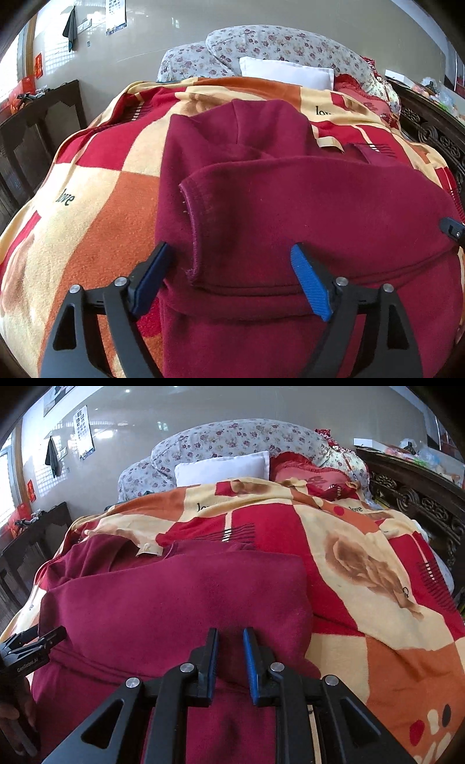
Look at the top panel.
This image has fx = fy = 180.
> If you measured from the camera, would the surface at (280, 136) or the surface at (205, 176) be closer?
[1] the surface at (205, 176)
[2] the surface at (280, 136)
1
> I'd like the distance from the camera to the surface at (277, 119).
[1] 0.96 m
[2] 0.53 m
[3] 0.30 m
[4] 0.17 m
4
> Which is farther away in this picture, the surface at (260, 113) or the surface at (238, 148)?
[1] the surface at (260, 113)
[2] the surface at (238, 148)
1
